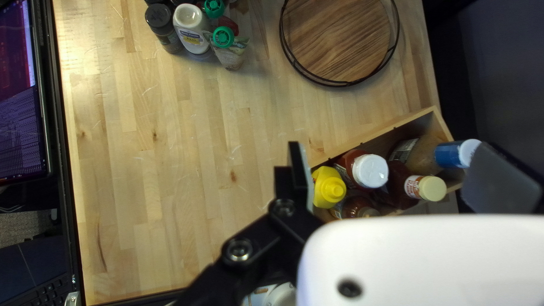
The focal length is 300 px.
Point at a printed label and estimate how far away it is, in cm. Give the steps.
Position in the image: (412, 181)
Opposite edges: (412, 197), (414, 175)
Apparent size = sqrt((414 - 412)^2 + (197 - 175)^2) = 22 px
Physical size: about 3.4 cm
Depth = focal length * physical size / apparent size = 300 * 3.4 / 22 = 46.4 cm
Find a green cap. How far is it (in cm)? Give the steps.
Position in the image: (223, 34)
Opposite edges: (212, 37), (234, 37)
Apparent size = 234 - 212 = 22 px
Physical size: about 3.4 cm
Depth = focal length * physical size / apparent size = 300 * 3.4 / 22 = 46.4 cm
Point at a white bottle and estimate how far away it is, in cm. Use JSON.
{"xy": [191, 22], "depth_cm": 47.5}
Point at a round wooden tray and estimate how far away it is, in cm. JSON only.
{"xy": [335, 32], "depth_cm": 60.4}
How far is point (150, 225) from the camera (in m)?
0.576
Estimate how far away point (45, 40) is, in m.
0.570
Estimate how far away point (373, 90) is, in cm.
63.0
